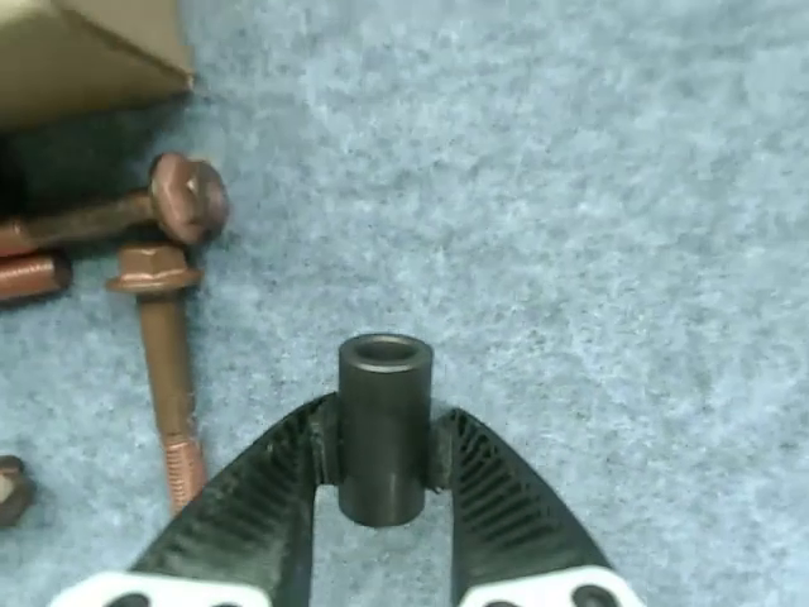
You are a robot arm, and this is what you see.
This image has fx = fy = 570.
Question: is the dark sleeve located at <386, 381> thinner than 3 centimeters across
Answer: Yes.

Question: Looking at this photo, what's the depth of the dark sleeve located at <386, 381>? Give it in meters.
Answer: From the viewpoint of this photo, the dark sleeve located at <386, 381> is 0.106 meters away.

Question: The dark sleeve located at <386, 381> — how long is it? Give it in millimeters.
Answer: The actual length of the dark sleeve located at <386, 381> is close to 39 millimeters.

